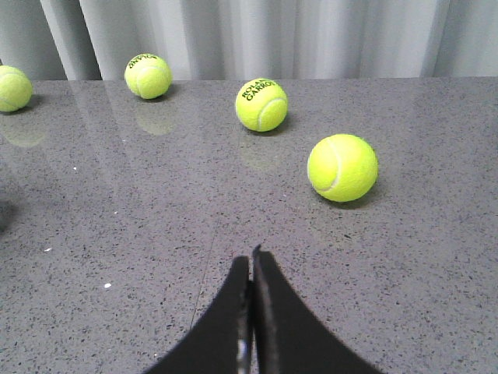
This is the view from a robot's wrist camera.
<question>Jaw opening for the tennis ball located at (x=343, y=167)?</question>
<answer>approximately 6.5 cm</answer>
